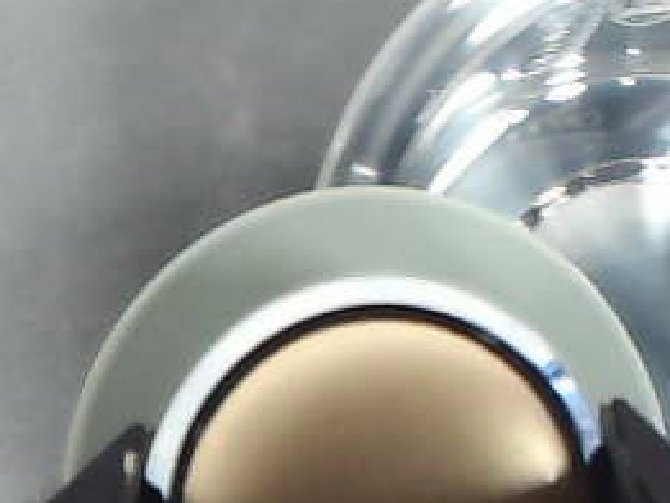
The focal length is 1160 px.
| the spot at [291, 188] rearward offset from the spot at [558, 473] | 12.6 inches. |
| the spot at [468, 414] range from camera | 4.3 inches. |
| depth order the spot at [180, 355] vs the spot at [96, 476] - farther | The spot at [180, 355]. |
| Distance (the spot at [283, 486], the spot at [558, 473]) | 1.0 inches. |
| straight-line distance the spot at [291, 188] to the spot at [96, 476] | 12.7 inches. |
